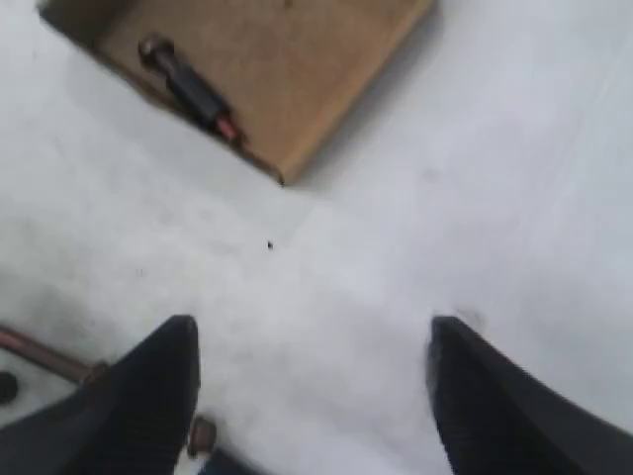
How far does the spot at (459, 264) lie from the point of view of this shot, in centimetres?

About 25.8 centimetres

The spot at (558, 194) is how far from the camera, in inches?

About 10.4 inches

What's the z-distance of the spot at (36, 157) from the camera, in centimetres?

About 26.5 centimetres

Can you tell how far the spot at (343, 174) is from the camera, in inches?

About 10.4 inches

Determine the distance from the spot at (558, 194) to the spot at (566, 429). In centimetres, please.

About 21.7 centimetres

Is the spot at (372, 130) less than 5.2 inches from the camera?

No

